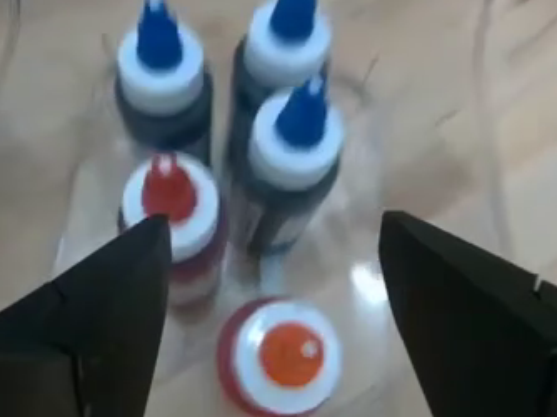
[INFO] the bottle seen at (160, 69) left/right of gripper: left
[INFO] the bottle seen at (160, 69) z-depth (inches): 6.6
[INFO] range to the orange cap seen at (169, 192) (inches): 5.7
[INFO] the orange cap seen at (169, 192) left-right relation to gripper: left
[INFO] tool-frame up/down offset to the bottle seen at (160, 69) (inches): up by 0.7
